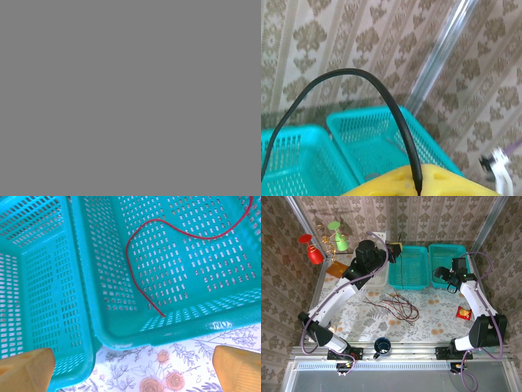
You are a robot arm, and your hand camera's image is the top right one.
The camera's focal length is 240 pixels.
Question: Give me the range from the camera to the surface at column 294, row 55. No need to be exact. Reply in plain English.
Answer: Looks like 505 mm.

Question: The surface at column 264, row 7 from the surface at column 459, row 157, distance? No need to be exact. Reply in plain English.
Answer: 674 mm or so.

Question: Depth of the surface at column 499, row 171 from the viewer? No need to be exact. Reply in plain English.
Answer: Maybe 359 mm.

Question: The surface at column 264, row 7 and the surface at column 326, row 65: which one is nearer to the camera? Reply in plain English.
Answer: Looks like the surface at column 264, row 7.

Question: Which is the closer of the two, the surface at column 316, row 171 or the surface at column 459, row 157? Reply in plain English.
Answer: The surface at column 316, row 171 is nearer.

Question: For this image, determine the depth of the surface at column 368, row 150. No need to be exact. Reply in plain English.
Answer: The depth is 707 mm.

